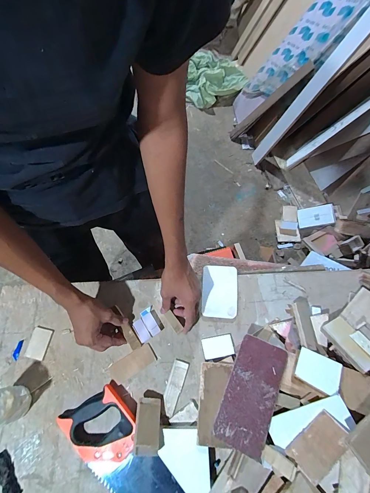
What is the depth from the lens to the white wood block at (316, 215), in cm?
139.4
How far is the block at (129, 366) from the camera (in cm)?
55.5
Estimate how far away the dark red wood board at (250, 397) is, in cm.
48.8
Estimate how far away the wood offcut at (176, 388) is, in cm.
53.3
